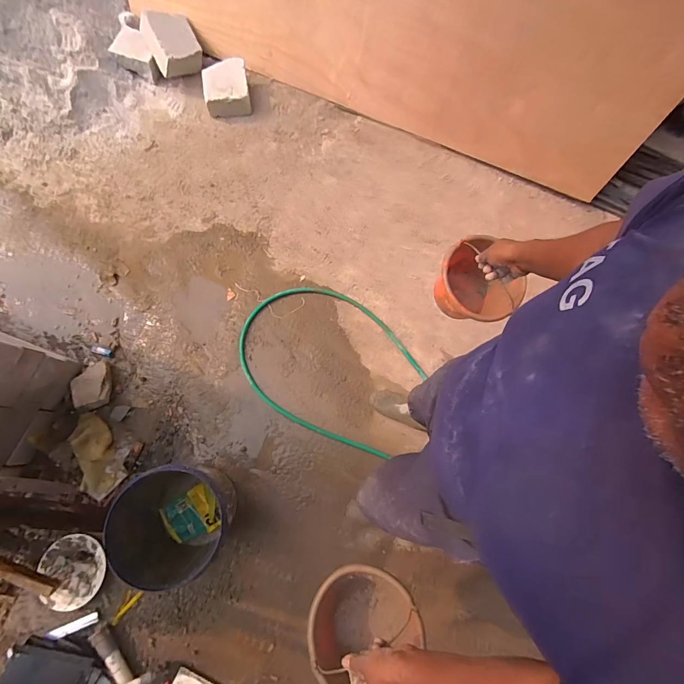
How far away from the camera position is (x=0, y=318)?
1571mm

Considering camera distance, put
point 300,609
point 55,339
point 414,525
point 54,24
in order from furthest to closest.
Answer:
point 54,24 → point 55,339 → point 300,609 → point 414,525

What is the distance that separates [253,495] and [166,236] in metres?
1.18

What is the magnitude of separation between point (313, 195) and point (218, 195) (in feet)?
1.47

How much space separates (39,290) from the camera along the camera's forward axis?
63.69 inches

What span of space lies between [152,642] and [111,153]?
2.06 m

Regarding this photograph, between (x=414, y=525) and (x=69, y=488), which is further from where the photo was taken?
(x=69, y=488)

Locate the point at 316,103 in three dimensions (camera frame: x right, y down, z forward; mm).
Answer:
(-136, -1250, 1903)

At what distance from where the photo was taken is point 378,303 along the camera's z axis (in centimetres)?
162.6

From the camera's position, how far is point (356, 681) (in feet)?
2.02

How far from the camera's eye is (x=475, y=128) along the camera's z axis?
5.578ft

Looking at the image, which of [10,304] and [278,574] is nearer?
[278,574]

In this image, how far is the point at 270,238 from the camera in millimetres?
1672

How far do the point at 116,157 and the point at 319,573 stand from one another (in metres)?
2.03

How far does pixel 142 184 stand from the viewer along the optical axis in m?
1.68

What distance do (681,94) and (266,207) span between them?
5.859ft

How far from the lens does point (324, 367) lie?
4.995 ft

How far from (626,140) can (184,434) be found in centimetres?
228.8

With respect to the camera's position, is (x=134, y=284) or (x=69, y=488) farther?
(x=134, y=284)

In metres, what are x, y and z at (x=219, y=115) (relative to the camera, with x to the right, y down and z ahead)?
(-0.608, -1.120, 1.796)

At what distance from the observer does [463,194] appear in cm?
181.8

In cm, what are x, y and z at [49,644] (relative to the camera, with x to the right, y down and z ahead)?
(-97.1, 100.6, 120.6)

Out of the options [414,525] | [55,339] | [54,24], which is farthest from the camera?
[54,24]
